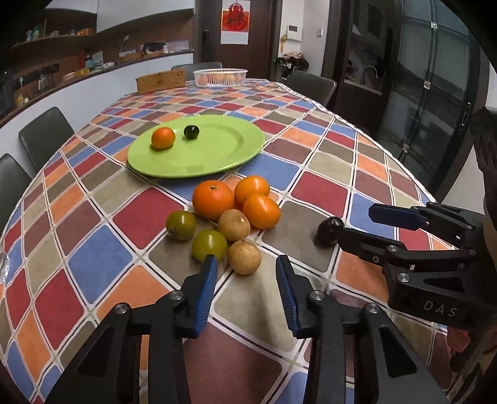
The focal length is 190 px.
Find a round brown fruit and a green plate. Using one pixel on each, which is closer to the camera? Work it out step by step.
Round brown fruit: pixel (233, 225), depth ≈ 15.9 cm
Green plate: pixel (226, 142), depth ≈ 29.9 cm
Comparison: 15.9 < 29.9
Closer: round brown fruit
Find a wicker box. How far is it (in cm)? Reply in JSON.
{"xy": [164, 80], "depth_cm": 71.8}
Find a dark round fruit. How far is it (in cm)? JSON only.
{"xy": [330, 229], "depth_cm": 16.6}
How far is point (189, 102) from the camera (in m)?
0.519
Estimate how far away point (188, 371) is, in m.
0.093
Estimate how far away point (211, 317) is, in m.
0.124
